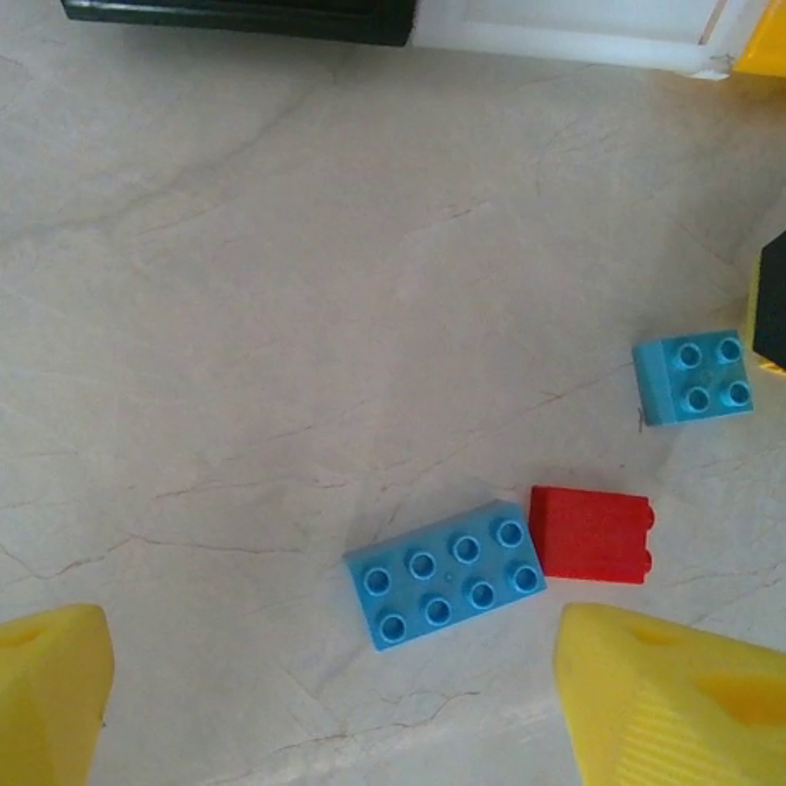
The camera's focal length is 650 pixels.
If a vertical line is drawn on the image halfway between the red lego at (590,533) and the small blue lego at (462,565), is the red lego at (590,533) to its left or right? right
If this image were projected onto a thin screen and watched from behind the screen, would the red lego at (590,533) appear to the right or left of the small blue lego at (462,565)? left
